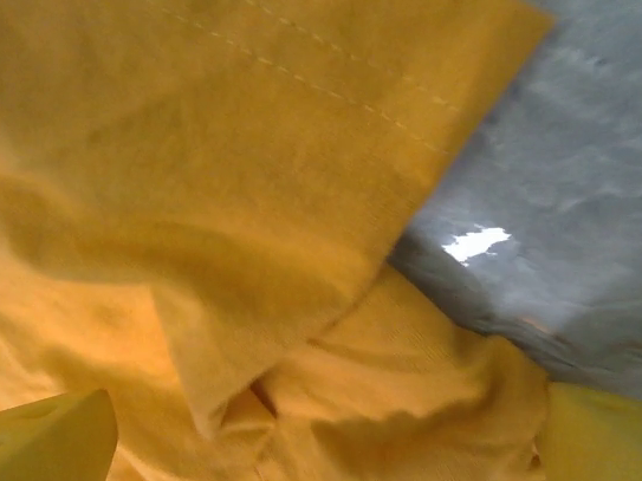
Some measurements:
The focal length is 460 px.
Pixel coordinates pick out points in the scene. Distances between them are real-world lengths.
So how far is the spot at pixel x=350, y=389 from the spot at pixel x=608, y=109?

7.2 centimeters

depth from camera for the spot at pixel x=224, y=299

9.3 centimeters

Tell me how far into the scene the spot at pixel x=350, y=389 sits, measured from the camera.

10.2 centimeters

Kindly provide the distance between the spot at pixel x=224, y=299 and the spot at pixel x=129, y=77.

4.6 centimeters

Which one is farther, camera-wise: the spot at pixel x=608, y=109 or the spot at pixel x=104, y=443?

the spot at pixel x=104, y=443

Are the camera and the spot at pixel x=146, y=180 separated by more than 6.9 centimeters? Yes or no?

yes

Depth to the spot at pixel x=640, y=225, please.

7.3 centimeters

